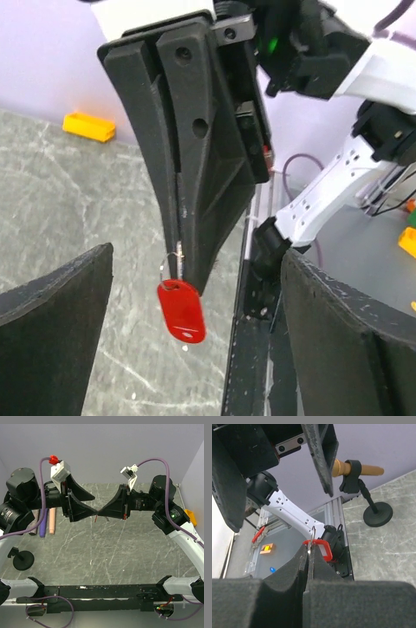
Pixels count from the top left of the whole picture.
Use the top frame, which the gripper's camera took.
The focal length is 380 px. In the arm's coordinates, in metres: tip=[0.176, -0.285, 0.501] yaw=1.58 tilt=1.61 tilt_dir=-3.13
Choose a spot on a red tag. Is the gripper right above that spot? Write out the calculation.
Red tag: pixel (182, 313)
Going straight down, the gripper lands at: (174, 320)
Gap right in the picture: about 0.003 m
Gap up in the picture: about 0.002 m
Picture right, in the arm's axes = (cos(yaw), sin(yaw)) = (cos(1.58), sin(1.58)) = (-0.009, 1.000)
Picture up, in the arm's axes = (-sin(yaw), cos(yaw)) = (-1.000, -0.009)
Move = gap right * picture right + gap up * picture up = 0.003 * (-0.009, 1.000) + 0.002 * (-1.000, -0.009) = (-0.002, 0.003) m
Target = tip + move = (0.176, -0.285) + (-0.002, 0.003) = (0.174, -0.282) m
Distance to move = sqrt((-0.002)^2 + 0.003^2) = 0.004 m
Lined up (within 0.02 m)? 0.004 < 0.02, so yes
